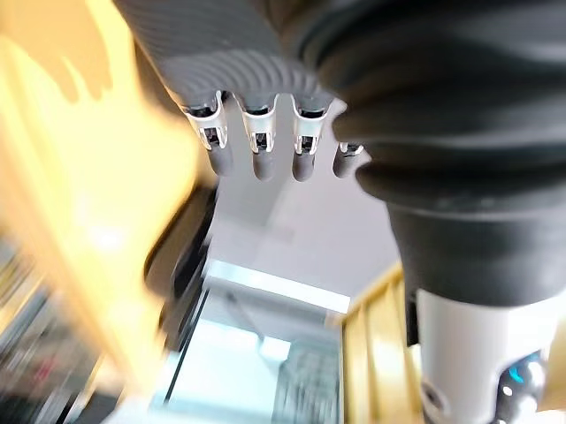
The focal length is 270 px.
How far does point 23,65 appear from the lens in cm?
12.1

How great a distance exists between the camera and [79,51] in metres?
0.151

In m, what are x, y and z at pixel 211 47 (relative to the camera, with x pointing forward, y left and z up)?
(0.072, 0.021, 0.047)

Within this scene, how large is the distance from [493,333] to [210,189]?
1.705 ft

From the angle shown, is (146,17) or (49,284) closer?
(146,17)

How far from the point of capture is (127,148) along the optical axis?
0.237 meters

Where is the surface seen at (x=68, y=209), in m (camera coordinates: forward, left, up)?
(0.189, 0.157, 0.008)

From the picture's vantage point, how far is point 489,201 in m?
0.044

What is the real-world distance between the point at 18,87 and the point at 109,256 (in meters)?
0.179

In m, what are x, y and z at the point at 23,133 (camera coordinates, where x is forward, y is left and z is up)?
(0.136, 0.137, 0.045)

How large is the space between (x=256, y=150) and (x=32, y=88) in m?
0.114

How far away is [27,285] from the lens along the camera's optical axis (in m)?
0.226

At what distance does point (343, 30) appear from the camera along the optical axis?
2.02 inches

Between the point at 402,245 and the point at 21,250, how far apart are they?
0.837 feet

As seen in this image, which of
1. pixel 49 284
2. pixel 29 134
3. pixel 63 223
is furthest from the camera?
pixel 49 284

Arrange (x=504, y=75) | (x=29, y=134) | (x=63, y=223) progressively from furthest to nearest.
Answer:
(x=63, y=223), (x=29, y=134), (x=504, y=75)

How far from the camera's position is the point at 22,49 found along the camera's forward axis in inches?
4.62

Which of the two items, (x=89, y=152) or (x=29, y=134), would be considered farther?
(x=89, y=152)

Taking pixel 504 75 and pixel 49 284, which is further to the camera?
pixel 49 284

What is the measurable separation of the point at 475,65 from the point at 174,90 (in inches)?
3.43

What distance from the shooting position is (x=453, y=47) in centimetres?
4.2

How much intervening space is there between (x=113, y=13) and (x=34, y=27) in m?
0.065

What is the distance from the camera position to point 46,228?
0.178m
